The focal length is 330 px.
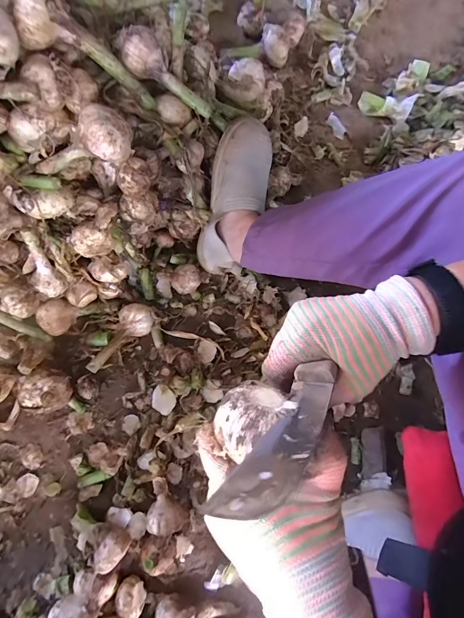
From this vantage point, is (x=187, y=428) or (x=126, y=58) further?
(x=187, y=428)

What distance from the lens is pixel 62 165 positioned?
399mm

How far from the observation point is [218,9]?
694 mm

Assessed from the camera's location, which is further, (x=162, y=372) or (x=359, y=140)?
(x=359, y=140)

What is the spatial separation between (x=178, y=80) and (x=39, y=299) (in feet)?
1.17

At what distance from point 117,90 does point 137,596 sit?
0.65m

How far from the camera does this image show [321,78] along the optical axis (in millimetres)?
681

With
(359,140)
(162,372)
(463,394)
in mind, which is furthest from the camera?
(359,140)

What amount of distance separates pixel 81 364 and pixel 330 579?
459 mm

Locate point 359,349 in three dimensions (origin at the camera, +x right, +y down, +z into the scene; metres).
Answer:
(0.089, 0.029, 0.232)

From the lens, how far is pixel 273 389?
0.21 meters

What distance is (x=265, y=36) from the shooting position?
64.6cm

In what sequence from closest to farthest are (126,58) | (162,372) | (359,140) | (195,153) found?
(126,58)
(195,153)
(162,372)
(359,140)

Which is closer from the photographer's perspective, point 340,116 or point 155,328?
point 155,328

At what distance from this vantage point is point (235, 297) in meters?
0.56

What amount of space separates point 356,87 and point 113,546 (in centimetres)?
92.4

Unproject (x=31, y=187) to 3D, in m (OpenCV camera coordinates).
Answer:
(-0.245, -0.149, 0.403)

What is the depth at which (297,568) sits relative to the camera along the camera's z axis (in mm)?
174

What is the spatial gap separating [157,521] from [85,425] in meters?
0.17

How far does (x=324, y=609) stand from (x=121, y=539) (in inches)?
14.22

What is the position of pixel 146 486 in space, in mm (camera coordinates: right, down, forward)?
(-124, 259, 480)

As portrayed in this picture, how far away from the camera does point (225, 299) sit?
0.56 meters

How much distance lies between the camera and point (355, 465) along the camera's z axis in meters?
0.50
